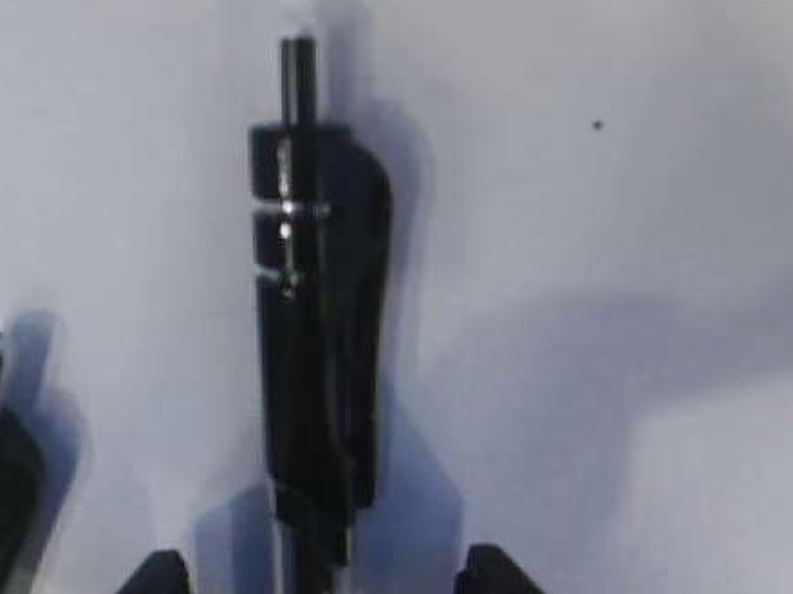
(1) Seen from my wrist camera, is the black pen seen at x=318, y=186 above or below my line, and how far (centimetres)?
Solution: 5.3 centimetres up
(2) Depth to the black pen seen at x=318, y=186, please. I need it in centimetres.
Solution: 9.7 centimetres
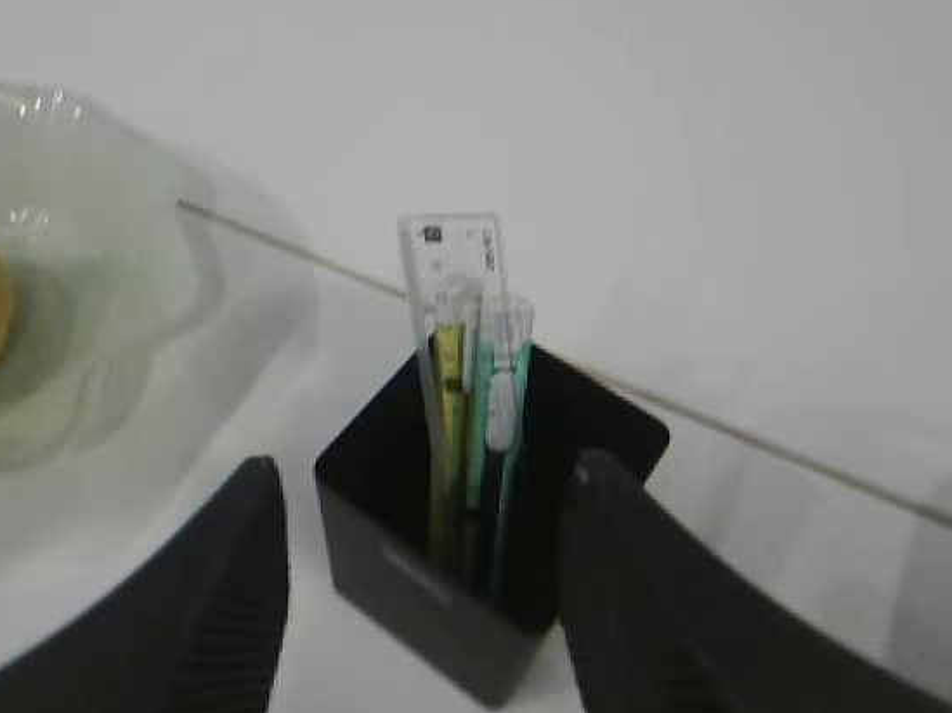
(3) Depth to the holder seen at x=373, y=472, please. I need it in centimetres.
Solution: 26.2 centimetres
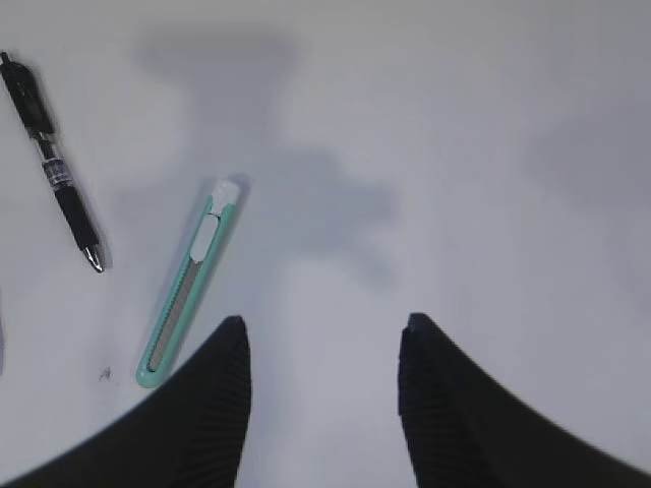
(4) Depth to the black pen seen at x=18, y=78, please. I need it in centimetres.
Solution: 30.1 centimetres
